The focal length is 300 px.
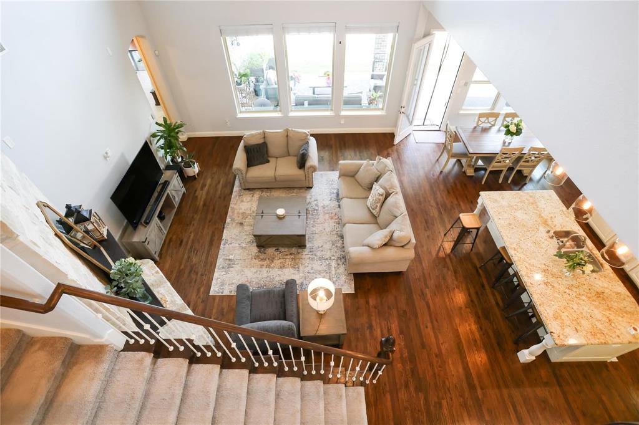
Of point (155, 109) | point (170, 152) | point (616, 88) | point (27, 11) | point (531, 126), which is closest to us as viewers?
point (616, 88)

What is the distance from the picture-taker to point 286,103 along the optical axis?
667 centimetres

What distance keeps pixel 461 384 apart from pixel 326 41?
19.9 ft

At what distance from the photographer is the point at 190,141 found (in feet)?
23.2

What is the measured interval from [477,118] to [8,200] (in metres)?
7.35

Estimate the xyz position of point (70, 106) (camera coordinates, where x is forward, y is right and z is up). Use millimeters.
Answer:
(3756, -3134, 1330)

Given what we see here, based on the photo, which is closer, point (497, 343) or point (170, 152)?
point (497, 343)

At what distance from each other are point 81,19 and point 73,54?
542 mm

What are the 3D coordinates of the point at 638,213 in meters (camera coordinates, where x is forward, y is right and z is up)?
(1.80, 1.92, -0.01)

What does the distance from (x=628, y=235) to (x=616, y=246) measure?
2291 millimetres

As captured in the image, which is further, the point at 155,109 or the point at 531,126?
the point at 155,109

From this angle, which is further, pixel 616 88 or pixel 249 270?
pixel 249 270

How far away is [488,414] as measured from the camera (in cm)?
332

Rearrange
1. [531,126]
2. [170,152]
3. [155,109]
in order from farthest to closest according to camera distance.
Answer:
[155,109], [170,152], [531,126]

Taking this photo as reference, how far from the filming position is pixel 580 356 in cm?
358

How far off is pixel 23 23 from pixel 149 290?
10.5ft

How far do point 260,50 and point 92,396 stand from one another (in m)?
5.94

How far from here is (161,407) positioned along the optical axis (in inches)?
88.8

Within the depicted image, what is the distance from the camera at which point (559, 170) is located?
539cm

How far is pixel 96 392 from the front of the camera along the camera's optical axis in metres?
2.12

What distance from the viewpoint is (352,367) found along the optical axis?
350 centimetres

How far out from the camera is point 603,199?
6.77ft

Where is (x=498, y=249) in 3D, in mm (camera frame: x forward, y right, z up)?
(4230, 2540, -526)
